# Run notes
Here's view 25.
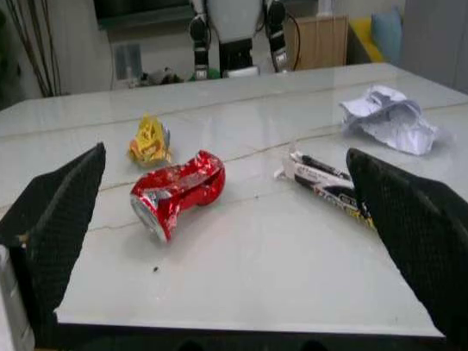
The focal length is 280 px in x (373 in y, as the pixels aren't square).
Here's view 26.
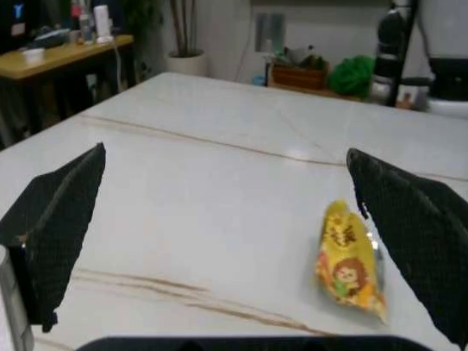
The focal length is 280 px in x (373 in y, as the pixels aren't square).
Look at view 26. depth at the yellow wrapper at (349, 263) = 30 cm
